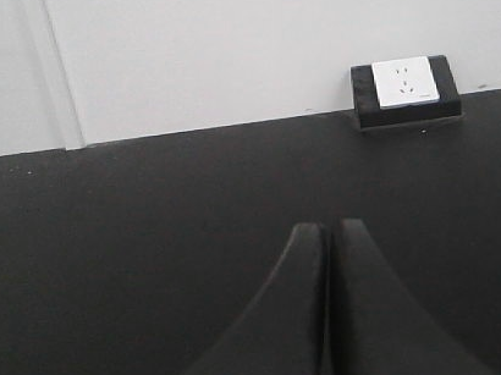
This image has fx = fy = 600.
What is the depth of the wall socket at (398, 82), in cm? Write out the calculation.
True size: about 8.5 cm
Opposite edges: (375, 86), (433, 77)
Apparent size = sqrt((433 - 375)^2 + (86 - 77)^2) = 59 px
Depth = focal length * true size / apparent size = 600 * 8.5 / 59 = 86.4 cm
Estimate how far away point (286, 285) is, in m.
0.091
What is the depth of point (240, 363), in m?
0.071
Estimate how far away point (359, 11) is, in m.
0.887
